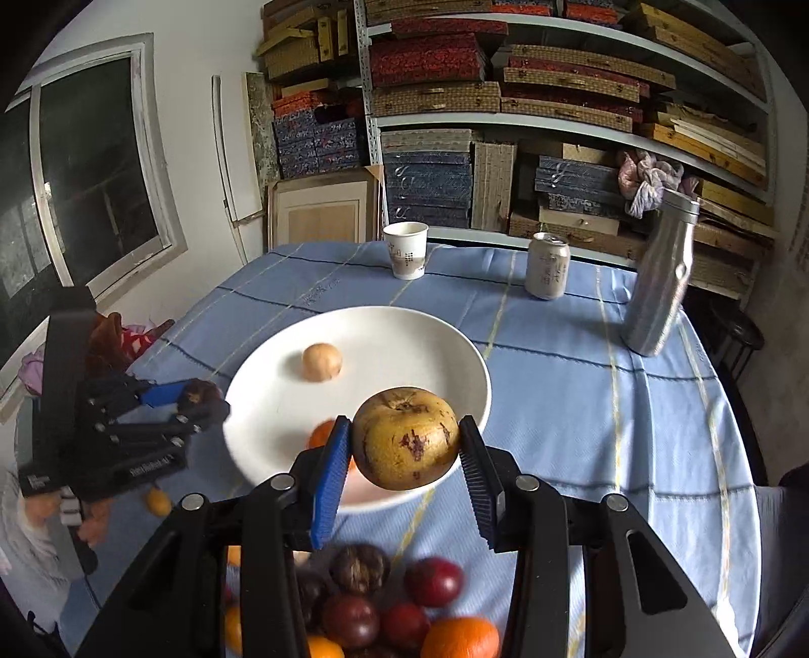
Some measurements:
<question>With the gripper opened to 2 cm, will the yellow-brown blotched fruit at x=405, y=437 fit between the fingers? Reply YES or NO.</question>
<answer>NO.</answer>
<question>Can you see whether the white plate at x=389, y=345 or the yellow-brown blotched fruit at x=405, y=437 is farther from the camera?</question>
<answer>The white plate.</answer>
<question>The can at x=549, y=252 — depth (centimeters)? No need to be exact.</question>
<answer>Roughly 39 cm.</answer>
